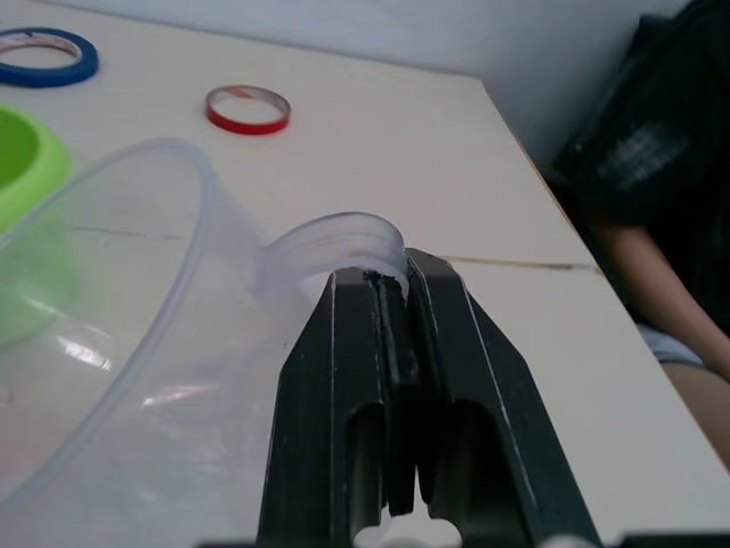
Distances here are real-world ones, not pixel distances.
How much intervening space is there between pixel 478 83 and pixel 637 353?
513mm

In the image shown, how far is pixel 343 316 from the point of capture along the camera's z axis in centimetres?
6.8

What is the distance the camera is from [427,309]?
0.068 meters

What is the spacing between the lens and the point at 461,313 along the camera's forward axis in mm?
68

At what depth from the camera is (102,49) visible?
0.451m

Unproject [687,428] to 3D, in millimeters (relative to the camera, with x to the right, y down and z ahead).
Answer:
(207, 101, 283)

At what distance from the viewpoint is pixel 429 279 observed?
74mm

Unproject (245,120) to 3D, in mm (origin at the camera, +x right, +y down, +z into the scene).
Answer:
(-112, -141, 416)

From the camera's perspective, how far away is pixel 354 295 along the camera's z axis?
0.235ft

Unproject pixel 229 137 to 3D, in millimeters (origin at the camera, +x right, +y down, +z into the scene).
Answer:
(-120, -118, 393)

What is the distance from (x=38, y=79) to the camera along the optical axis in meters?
0.375

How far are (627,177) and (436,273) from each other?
0.658 m

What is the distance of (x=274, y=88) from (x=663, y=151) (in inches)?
20.11

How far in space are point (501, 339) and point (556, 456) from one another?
1.7 cm

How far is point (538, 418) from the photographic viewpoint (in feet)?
0.192

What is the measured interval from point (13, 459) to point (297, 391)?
15.8 centimetres

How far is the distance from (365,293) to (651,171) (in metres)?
0.674

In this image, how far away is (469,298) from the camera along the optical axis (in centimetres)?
7.1
